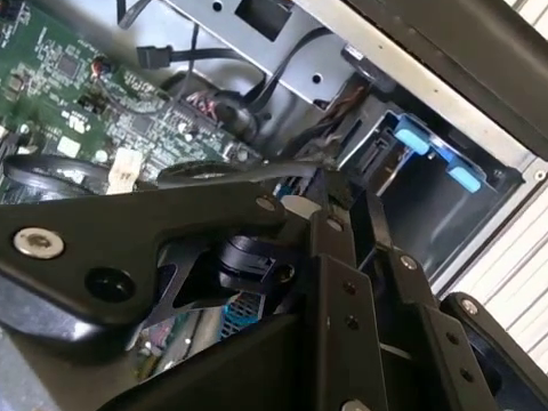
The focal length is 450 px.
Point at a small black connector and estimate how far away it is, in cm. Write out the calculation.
Location: (154, 57)
Edge pixels: (137, 57), (171, 57)
Size in pixels = 171 - 137 = 34 px
Actual size ≈ 2.0 cm
Distance = focal length × actual size / size in pixels = 450 × 2.0 / 34 = 26.5 cm
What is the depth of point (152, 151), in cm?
33.1
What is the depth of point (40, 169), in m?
0.199
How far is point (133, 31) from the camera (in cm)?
30.9
